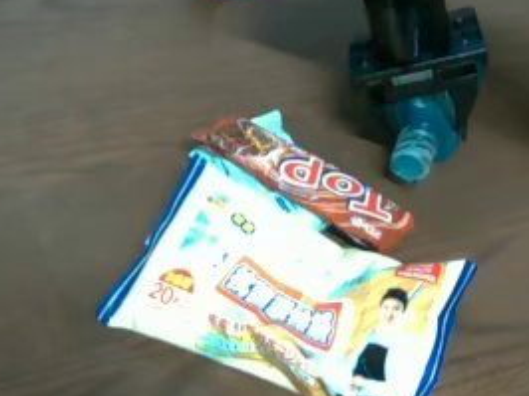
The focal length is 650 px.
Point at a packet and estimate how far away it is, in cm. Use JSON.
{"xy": [293, 170], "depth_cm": 48.5}
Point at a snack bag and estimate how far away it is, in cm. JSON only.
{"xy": [311, 313], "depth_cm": 42.1}
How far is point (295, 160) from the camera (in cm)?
49.0
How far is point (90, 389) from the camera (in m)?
0.413
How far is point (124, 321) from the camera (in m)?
0.433
